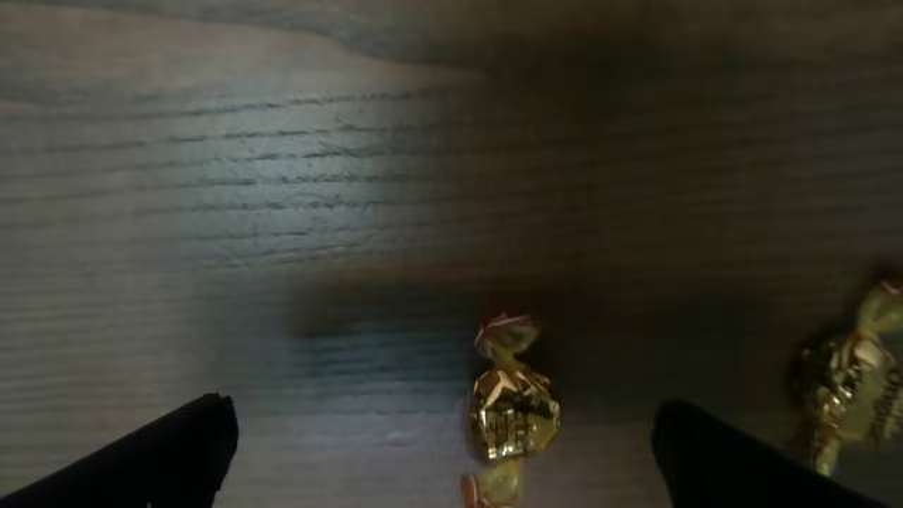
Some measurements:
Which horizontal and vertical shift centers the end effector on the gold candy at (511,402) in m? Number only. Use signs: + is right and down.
(0.014, 0.007)
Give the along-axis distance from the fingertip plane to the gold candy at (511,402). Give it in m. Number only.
0.006
